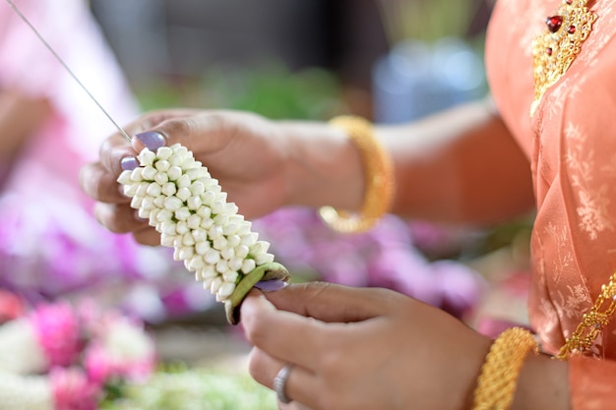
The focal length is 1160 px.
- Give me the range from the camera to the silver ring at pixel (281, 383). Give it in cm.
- about 54.9 cm
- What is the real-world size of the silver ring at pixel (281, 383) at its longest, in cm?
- about 1.7 cm
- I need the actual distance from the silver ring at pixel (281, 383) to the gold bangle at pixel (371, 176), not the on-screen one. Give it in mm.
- about 264 mm
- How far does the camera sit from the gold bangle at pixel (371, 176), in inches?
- about 30.9 in
